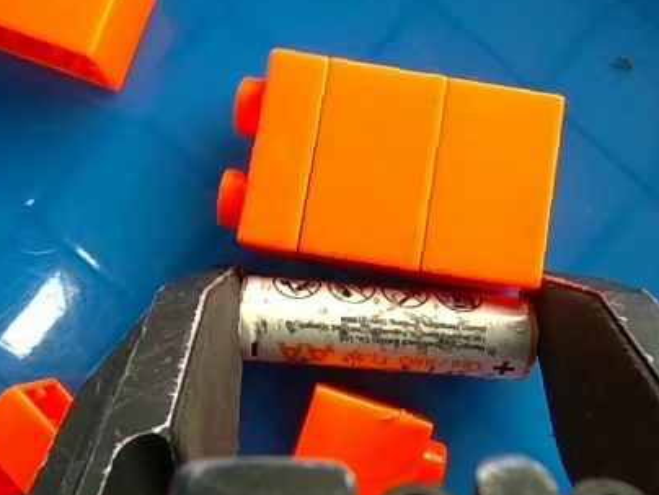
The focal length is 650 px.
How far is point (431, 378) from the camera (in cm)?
11.6
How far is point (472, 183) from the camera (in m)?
0.10
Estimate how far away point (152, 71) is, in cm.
12.0
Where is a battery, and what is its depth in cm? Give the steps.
Position in the image: (309, 322)
Endpoints: (239, 316), (535, 338)
Apparent size = sqrt((535 - 239)^2 + (338 - 316)^2) = 297 px
Actual size ≈ 4.5 cm
Distance from the camera = focal length * actual size / apparent size = 650 * 4.5 / 297 = 9.8 cm
